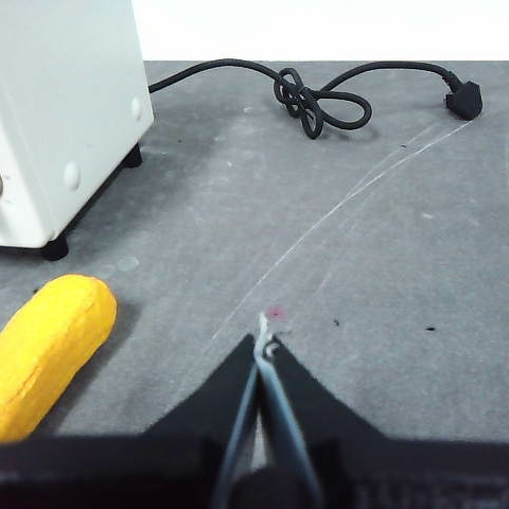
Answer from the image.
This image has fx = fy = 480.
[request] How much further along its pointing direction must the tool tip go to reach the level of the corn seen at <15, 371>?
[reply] 0.069 m
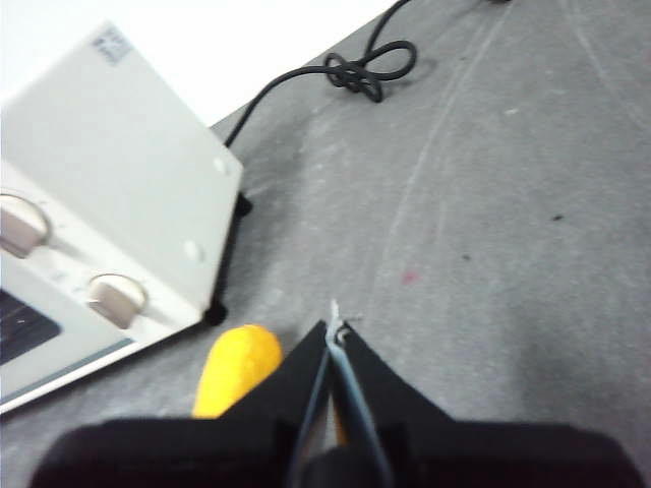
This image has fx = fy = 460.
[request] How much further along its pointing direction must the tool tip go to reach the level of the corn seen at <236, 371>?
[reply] 0.102 m
